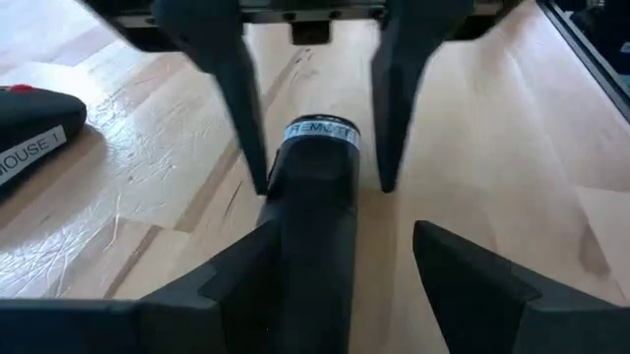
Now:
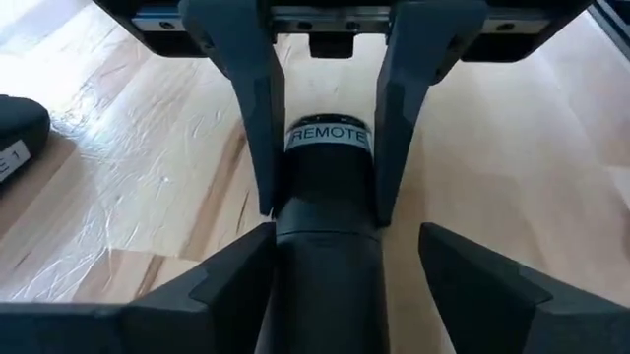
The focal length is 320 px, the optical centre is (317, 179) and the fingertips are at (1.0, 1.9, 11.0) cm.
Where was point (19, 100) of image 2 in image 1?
[65, 95]
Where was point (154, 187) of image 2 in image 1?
[162, 172]
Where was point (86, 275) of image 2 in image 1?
[93, 236]
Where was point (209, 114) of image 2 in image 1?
[218, 119]
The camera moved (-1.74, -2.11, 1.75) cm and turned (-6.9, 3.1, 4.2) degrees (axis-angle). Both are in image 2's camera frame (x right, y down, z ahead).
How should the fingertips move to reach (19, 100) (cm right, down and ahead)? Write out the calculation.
In image 1: (65, 95)
Lens distortion: small
With the camera's turn undone = (65, 95) rotated by (6.9, -3.1, -4.2) degrees = (18, 68)
Disparity in y = 68 − 100 = -32 px
Pixels from centre = 68 − 179 = -111 px
Depth = (focal length × move down − pixels from centre × move ahead) / disparity = (320 × (-2.11) − (-111) × 1.75) / (-32) = (-675.2 − (-194.25)) / (-32) = -480.95 / (-32) = 15.0 cm
Right of the camera ≈ -14.2 cm
Down from the camera ≈ -3.8 cm
Offset = (right, down, depth) − fingertips = (-14.2, -3.8, 15.0) − (1.0, 1.9, 11.0) = (-15.2, -5.7, 4.0) cm
If I closed now, would that point be between the fingertips? no
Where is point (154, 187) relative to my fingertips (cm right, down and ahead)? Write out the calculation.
In image 1: (162, 172)
Lens distortion: small
With the camera's turn undone = (162, 172) rotated by (6.9, -3.1, -4.2) degrees = (137, 145)
Disparity in y = 145 − 187 = -42 px
Pixels from centre = 145 − 179 = -34 px
Depth = (focal length × move down − pixels from centre × move ahead) / disparity = (320 × (-2.11) − (-34) × 1.75) / (-42) = (-675.2 − (-59.5)) / (-42) = -615.7 / (-42) = 14.7 cm
Right of the camera = (x − centre x) × depth / focal length = (154 − 317) × 14.7 / 320 = -7.5 cm
Down from the camera = (y − centre y) × depth / focal length = (187 − 179) × 14.7 / 320 = 0.4 cm
Offset = (right, down, depth) − fingertips = (-7.5, 0.4, 14.7) − (1.0, 1.9, 11.0) = (-8.5, -1.5, 3.7) cm
If I closed now, would that point be between the fingertips? no
